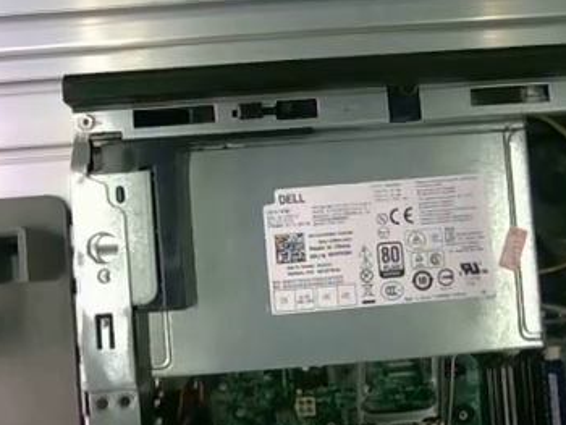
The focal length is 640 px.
Prompt: Estimate, in the real 3D scene, the distance from the surface at (256, 118) to the surface at (489, 112).
Response: About 7.8 cm apart.

Prompt: The surface at (479, 2) and the surface at (401, 58): distance?
Response: Somewhere around 21.3 cm.

Prompt: Which one is more in the foreground, the surface at (489, 112) or the surface at (288, 411)?
Response: The surface at (489, 112) is the nearer one.

Prompt: Distance of the surface at (401, 58) from the lens?
Response: 21.2 cm.

Prompt: how much further back is the surface at (361, 46) compared to the surface at (256, 118)
Response: 17.7 cm, approximately.

